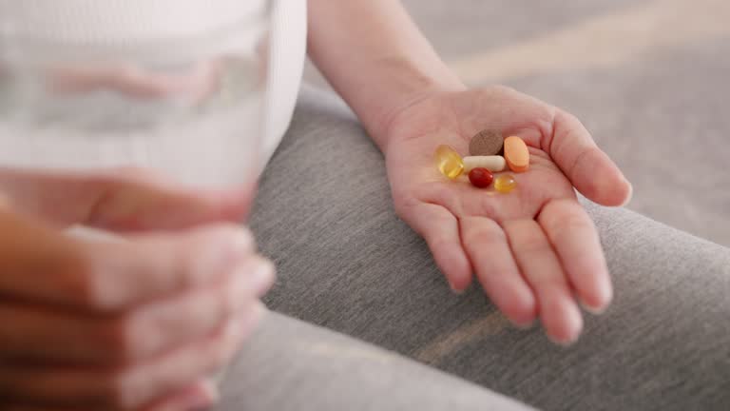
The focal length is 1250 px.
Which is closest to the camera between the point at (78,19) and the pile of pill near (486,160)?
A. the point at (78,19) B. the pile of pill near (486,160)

A

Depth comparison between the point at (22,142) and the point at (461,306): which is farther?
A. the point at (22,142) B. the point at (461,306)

B

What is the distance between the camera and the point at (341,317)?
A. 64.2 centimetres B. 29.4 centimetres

A

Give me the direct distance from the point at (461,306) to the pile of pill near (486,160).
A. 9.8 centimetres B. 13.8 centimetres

A

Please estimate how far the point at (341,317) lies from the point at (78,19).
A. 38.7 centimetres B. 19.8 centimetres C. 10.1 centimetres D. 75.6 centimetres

B

